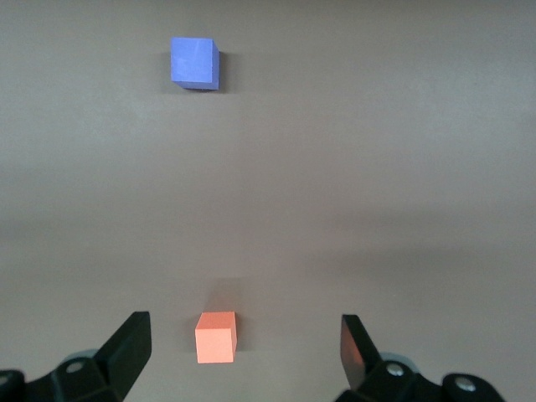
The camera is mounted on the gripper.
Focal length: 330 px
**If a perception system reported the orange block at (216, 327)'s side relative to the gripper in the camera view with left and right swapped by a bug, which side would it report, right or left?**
Right

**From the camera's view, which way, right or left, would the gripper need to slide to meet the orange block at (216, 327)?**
Left

